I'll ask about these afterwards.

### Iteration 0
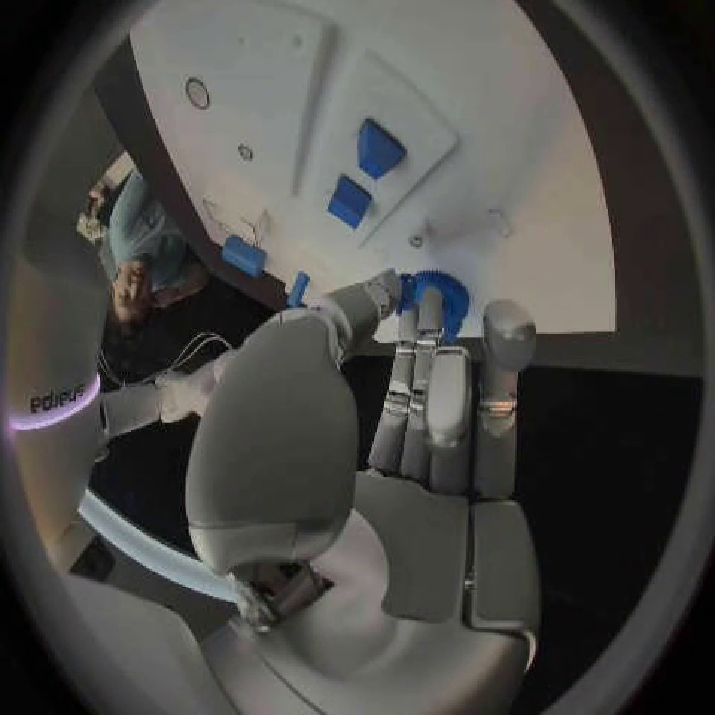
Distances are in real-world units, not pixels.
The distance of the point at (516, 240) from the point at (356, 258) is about fourteen centimetres.
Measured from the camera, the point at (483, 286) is fourteen centimetres away.
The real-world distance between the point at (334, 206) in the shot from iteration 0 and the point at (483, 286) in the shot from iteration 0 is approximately twelve centimetres.
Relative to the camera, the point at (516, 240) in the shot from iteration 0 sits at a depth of nine centimetres.

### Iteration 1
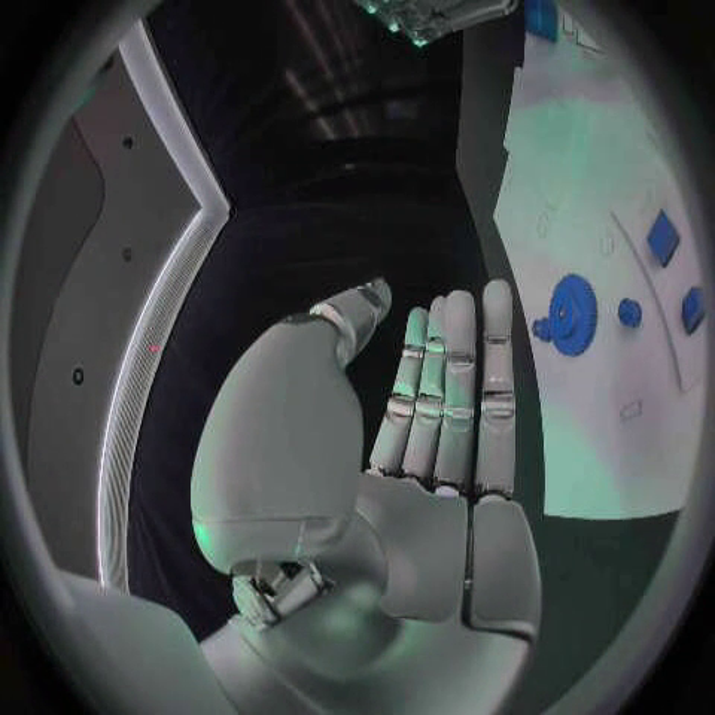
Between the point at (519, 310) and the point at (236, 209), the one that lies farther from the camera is the point at (236, 209).

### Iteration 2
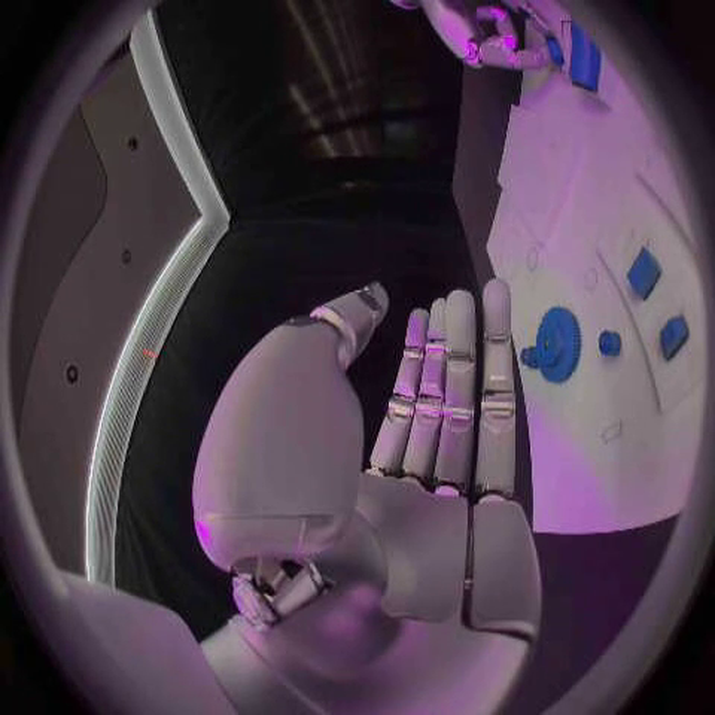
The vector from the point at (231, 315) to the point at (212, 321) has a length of thirteen centimetres.
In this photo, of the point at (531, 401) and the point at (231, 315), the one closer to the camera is the point at (531, 401).
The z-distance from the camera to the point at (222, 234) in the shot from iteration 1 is one hundred twelve centimetres.
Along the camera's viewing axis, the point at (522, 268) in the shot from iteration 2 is twenty-one centimetres out.
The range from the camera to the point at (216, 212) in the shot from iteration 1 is one hundred seven centimetres.
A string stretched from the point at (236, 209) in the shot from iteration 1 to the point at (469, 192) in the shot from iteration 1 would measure one hundred fifty-seven centimetres.
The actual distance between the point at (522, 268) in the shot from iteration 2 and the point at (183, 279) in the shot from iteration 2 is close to one hundred fifty-three centimetres.
